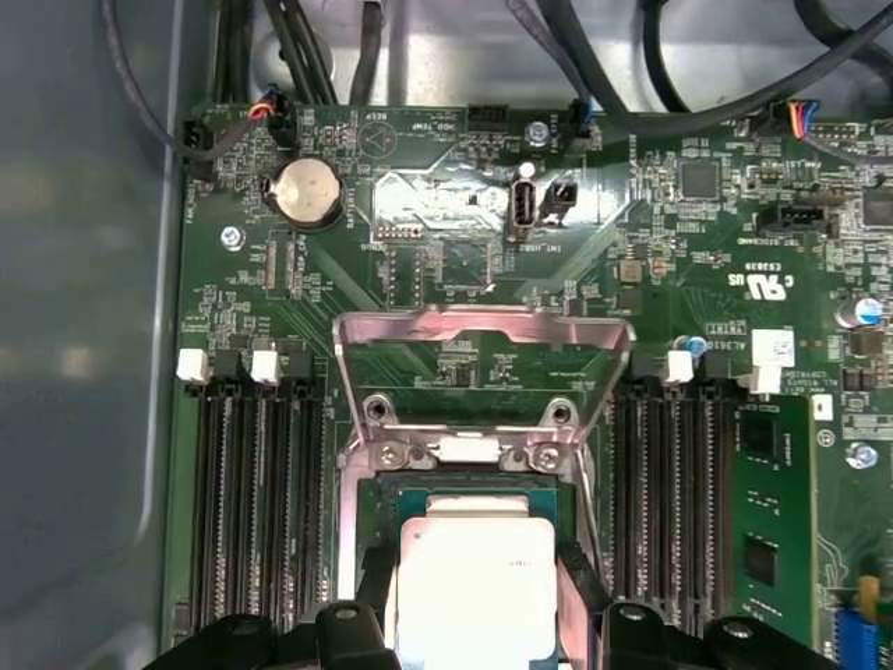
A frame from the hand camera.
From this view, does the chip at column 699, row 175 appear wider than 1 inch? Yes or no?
no
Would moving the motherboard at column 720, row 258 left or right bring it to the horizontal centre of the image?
left
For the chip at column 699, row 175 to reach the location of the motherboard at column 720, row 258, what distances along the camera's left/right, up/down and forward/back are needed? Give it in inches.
right: 0.2 inches, then down: 1.1 inches, then back: 0.1 inches
